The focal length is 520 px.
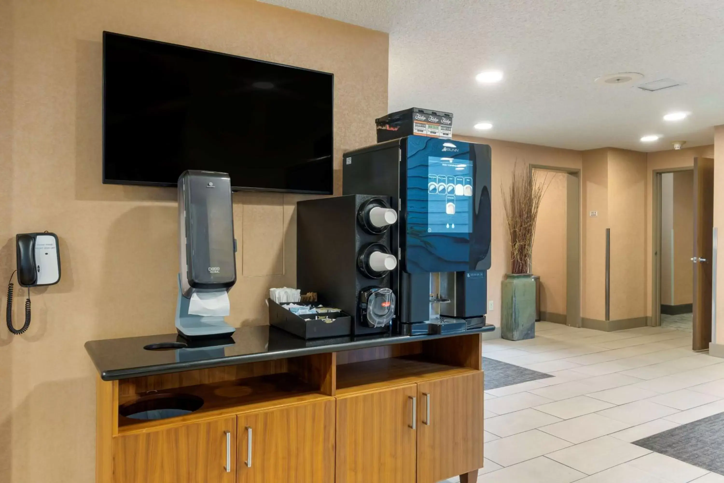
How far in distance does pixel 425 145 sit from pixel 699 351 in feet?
17.1

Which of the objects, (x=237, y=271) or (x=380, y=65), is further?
(x=380, y=65)

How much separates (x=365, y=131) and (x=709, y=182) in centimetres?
496

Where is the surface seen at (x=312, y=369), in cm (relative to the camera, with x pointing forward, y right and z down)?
(228, -22, 55)

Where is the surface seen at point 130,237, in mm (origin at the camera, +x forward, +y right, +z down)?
(2316, -1020, -15)

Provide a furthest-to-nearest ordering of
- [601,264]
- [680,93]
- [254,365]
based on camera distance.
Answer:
[601,264] → [680,93] → [254,365]

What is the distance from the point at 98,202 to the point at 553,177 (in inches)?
271

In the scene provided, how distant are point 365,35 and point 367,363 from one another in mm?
1811

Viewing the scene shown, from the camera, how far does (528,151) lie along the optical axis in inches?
266

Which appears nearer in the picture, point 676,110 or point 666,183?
point 676,110

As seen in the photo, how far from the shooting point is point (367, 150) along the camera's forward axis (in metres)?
2.53

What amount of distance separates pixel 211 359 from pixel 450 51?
2.47m

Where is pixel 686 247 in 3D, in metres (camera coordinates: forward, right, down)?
(8.53, 5.27, 0.09)

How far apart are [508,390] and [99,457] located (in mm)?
3276

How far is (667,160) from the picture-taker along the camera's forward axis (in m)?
7.32

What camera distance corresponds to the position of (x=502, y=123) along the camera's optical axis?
18.0 ft

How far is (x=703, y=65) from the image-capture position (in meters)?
3.59

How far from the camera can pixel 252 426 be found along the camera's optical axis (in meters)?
1.94

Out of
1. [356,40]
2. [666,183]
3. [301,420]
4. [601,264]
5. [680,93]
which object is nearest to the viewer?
[301,420]

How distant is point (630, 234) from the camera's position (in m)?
7.29

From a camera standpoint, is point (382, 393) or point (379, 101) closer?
point (382, 393)

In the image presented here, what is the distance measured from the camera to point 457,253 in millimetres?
2428

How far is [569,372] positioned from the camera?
495cm
